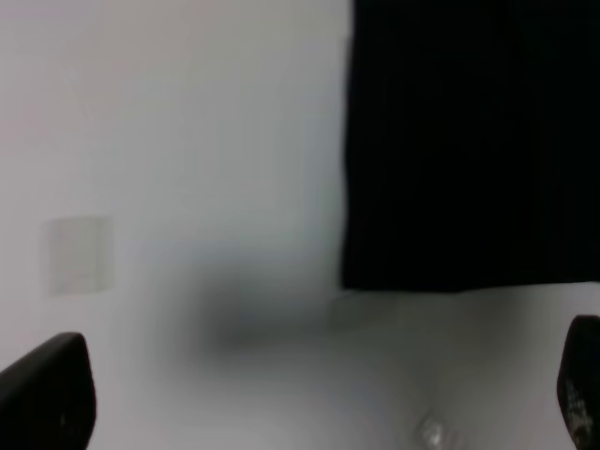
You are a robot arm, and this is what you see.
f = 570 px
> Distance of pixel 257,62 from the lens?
0.237 m or so.
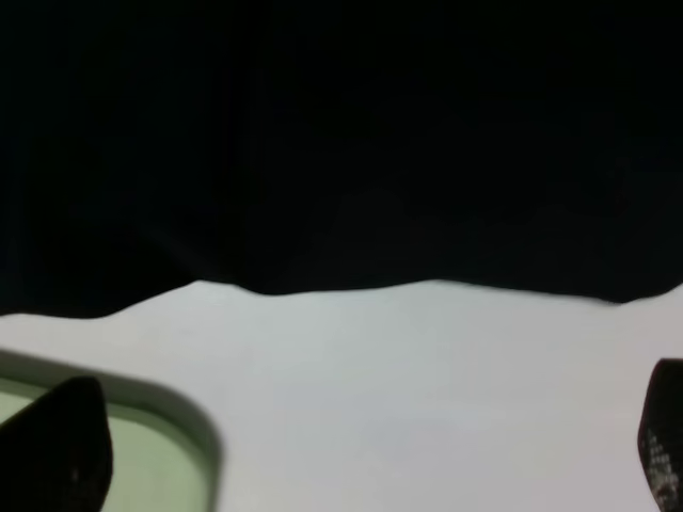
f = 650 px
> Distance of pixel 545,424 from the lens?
0.255 m or so.
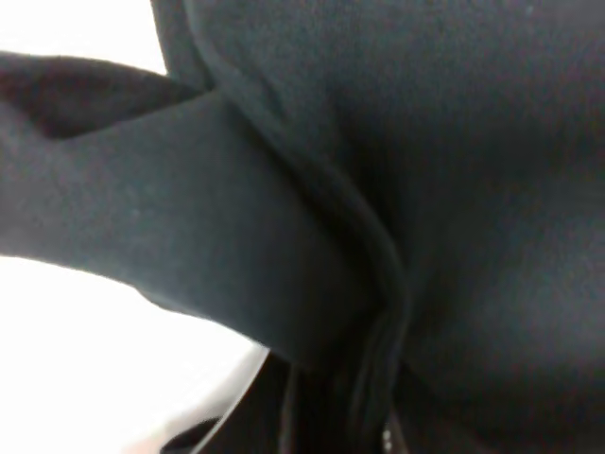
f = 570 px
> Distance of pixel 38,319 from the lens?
0.122 m or so.
